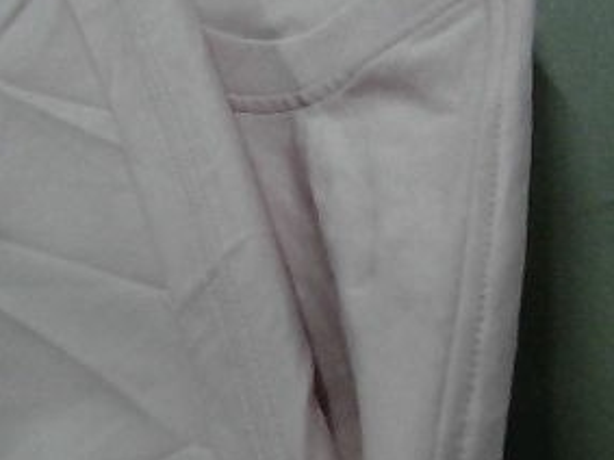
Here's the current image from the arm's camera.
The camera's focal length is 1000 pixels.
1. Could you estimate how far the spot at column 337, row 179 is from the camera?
23.9 centimeters
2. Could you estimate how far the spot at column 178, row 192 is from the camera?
25.2 centimeters
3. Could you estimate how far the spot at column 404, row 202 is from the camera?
22.4 centimeters
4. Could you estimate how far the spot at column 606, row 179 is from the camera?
23.6 centimeters
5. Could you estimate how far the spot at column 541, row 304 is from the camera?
23.4 centimeters
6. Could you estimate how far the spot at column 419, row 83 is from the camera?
23.9 centimeters
